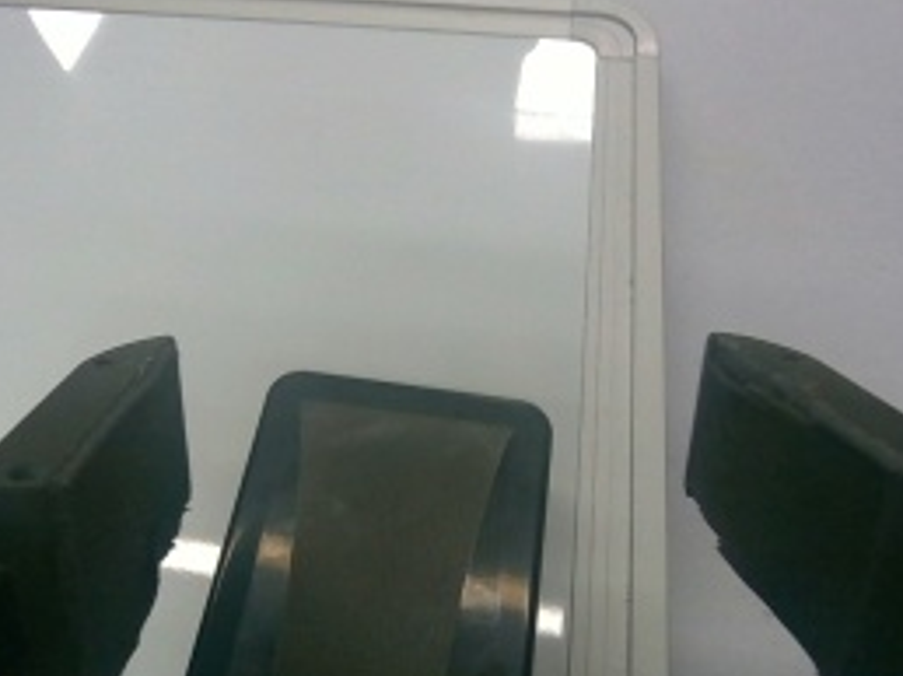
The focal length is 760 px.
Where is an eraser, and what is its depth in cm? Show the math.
Position in the image: (379, 565)
Edges: (211, 589), (532, 620)
Apparent size = sqrt((532 - 211)^2 + (620 - 589)^2) = 322 px
Actual size: about 5.0 cm
Depth = focal length * actual size / apparent size = 760 * 5.0 / 322 = 11.8 cm
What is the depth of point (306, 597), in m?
0.116
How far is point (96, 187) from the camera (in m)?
0.204
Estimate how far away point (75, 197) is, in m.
0.202
